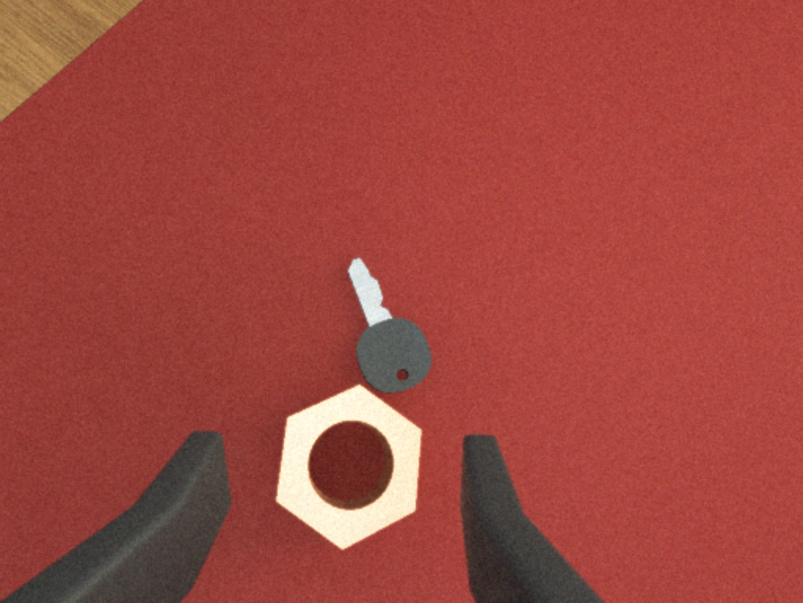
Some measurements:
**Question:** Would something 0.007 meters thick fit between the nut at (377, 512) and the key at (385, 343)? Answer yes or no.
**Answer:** No

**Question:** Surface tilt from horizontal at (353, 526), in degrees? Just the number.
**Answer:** 0

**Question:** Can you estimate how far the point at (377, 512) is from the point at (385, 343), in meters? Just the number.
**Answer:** 0.054

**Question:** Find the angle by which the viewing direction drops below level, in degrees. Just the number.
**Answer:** 74

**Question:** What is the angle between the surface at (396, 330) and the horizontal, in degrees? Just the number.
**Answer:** 0

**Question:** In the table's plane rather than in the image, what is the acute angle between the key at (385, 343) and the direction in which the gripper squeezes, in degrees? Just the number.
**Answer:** 67

